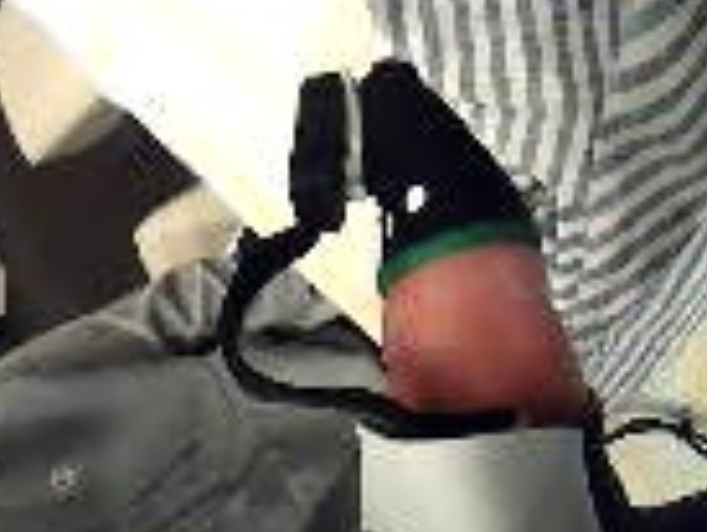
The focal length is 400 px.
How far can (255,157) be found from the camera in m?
0.229

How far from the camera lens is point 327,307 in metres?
0.526

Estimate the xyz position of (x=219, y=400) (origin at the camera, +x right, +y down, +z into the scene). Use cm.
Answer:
(-13.2, 15.2, 43.1)

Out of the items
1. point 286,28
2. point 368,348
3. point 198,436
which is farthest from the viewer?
point 368,348

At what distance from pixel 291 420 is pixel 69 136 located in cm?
82.6

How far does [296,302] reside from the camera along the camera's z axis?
1.661ft

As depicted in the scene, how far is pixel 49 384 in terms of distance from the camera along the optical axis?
330 mm

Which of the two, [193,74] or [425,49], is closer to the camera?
[425,49]

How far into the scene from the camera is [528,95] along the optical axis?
0.113 meters

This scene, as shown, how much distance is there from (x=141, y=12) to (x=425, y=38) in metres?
0.206

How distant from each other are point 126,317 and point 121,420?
0.461 ft

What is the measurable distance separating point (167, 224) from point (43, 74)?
1.619 ft

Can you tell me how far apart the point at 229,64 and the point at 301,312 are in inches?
14.00

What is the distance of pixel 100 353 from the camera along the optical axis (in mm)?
388

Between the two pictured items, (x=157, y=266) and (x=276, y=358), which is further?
(x=157, y=266)

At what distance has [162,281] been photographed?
1.591 ft

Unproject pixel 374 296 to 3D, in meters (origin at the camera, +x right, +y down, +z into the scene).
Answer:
(0.012, 0.018, 0.252)

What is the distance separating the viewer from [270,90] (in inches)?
8.05

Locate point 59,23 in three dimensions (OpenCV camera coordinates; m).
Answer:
(-0.236, -0.189, 0.222)

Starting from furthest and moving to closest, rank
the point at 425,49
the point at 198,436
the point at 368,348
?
the point at 368,348 > the point at 198,436 > the point at 425,49

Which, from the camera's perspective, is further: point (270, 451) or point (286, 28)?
point (270, 451)

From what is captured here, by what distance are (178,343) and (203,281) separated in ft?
0.275

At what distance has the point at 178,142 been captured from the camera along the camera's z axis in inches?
9.51
